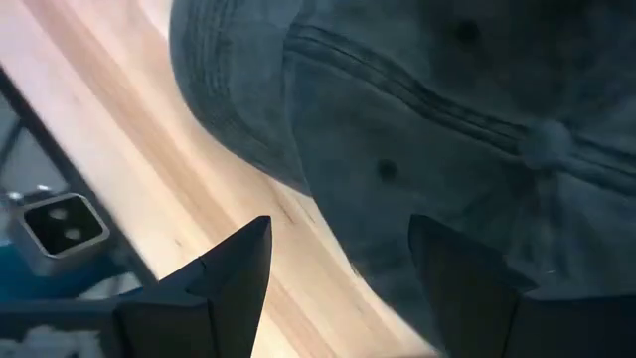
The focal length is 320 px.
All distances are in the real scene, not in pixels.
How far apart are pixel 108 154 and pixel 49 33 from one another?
101 mm

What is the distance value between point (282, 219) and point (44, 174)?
0.213 meters

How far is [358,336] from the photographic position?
0.669 ft

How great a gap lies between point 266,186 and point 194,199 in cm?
6.0

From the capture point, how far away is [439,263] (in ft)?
0.311

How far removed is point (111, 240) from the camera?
0.252 m

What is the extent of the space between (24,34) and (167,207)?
0.179 metres

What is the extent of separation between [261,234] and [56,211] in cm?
23.1

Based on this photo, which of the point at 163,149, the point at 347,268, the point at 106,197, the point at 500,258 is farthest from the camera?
the point at 106,197

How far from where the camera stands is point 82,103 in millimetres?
244

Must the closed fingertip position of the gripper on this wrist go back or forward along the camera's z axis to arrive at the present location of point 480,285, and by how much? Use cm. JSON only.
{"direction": "back", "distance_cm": 3.2}

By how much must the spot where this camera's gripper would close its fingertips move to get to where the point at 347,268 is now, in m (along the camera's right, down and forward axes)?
(0.008, 0.036, 0.088)

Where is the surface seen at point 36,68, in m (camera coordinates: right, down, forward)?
(-0.224, -0.089, 0.253)

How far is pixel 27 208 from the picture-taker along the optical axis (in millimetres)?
224

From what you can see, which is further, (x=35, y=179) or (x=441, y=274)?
(x=35, y=179)

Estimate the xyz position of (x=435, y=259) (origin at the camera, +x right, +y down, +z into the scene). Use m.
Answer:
(0.036, 0.024, 0.097)

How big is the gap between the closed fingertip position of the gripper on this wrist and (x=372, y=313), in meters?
0.111

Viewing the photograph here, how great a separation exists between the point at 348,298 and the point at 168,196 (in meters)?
0.146

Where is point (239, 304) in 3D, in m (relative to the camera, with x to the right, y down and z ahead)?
(-0.017, 0.028, 0.071)

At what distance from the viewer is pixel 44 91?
25.7 centimetres

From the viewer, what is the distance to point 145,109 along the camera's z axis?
0.224 meters

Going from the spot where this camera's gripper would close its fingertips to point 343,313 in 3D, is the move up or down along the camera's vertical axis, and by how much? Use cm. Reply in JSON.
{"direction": "down", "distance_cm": 6.7}

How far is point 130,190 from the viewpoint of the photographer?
9.67 inches

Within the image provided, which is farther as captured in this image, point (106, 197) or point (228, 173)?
point (106, 197)

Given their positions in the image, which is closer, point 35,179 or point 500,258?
point 500,258

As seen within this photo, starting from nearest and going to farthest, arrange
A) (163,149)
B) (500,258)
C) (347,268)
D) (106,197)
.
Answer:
(500,258) < (347,268) < (163,149) < (106,197)

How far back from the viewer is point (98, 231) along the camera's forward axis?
0.808 feet
